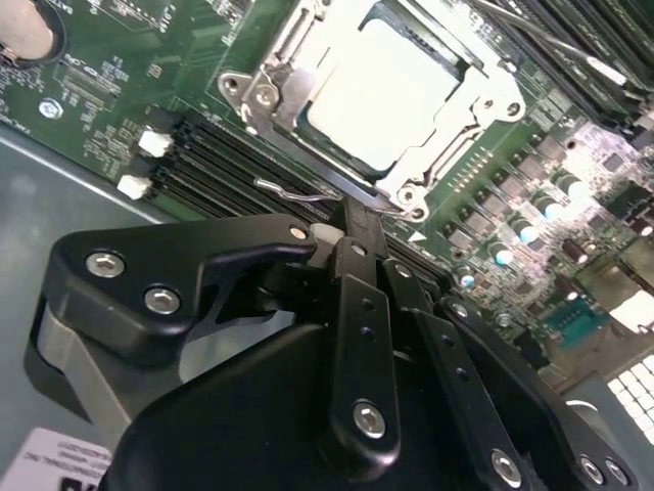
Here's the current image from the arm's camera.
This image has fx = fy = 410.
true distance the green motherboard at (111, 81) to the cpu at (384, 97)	10 cm
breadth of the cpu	4 cm
